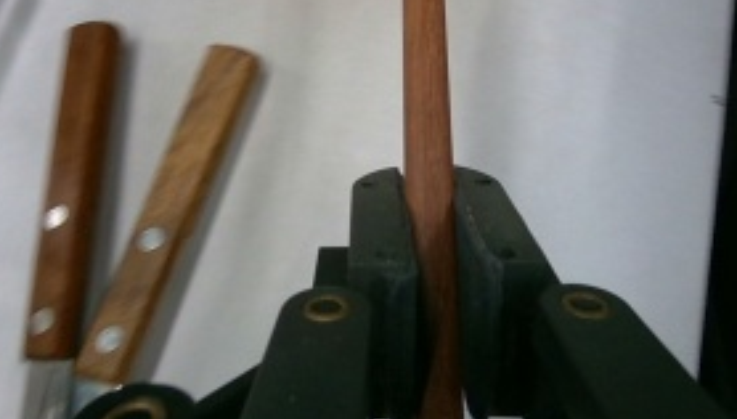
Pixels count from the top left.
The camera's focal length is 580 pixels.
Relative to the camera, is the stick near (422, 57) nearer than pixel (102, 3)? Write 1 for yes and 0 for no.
1
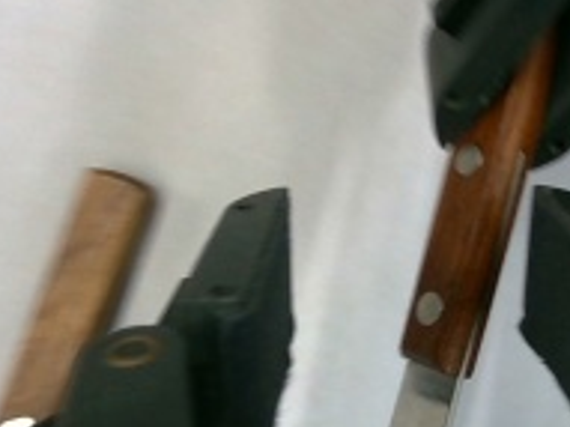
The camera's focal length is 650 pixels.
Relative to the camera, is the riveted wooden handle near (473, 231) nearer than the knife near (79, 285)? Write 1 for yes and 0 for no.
1
